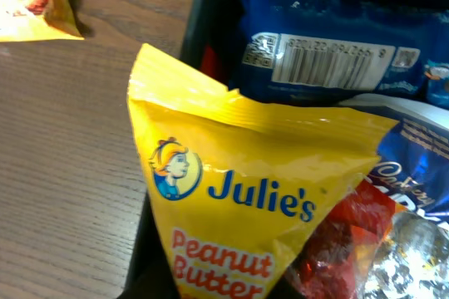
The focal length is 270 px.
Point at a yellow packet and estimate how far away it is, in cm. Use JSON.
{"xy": [254, 164], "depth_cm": 6.6}
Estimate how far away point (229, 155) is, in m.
0.067
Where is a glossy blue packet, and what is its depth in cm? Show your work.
Location: (423, 173)
Edges: (397, 201), (428, 105)
Apparent size = sqrt((428 - 397)^2 + (201 - 105)^2) = 101 px
True size ≈ 3.4 cm
Distance = focal length * true size / apparent size = 270 * 3.4 / 101 = 9.1 cm
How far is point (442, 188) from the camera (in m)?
0.090
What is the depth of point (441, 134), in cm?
9.2
